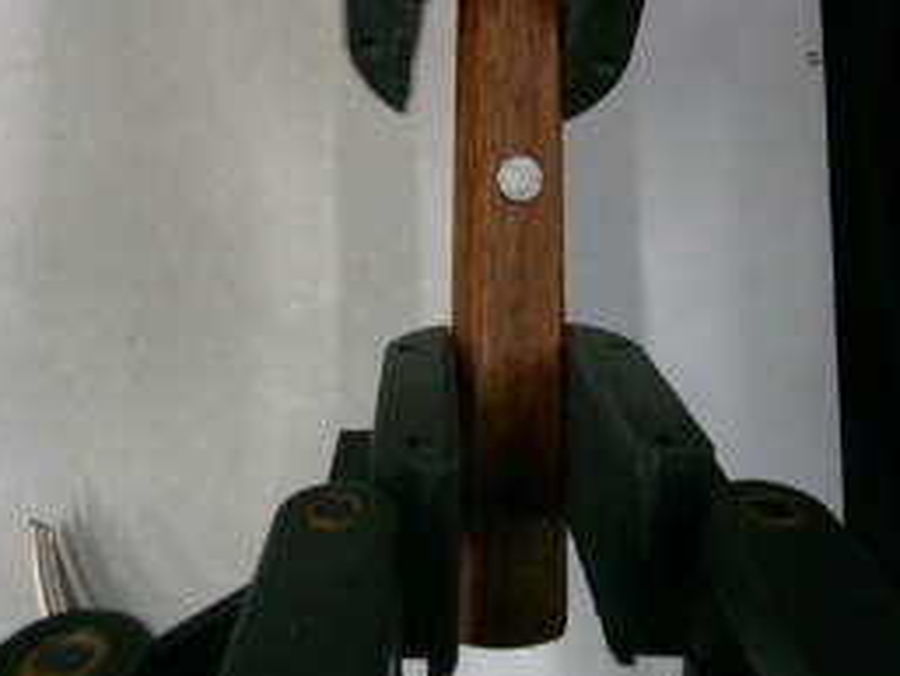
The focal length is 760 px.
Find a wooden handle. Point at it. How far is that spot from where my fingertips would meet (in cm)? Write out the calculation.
Where the fingertips would meet: pixel (509, 387), depth ~ 11.4 cm
Wooden handle: pixel (509, 64), depth ~ 8.6 cm
Ahead = object depth - fingertip depth = 8.6 - 11.4 = -2.8 cm
Right of the fingertips ~ -0.2 cm
Down from the fingertips ~ -3.8 cm
Distance = sqrt(ahead**2 + right**2 + down**2) = sqrt((-2.8)**2 + (-0.2)**2 + (-3.8)**2) = 4.7 cm
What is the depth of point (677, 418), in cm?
7.3
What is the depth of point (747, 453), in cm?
14.8
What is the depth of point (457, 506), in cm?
7.0
